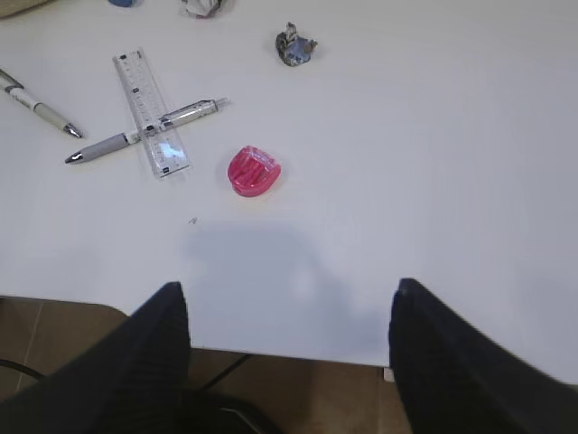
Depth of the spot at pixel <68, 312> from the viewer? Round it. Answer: ~105 cm.
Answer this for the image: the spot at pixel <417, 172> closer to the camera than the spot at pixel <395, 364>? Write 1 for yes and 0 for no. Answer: 0
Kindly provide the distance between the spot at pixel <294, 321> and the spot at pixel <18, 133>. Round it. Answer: ~30 cm.
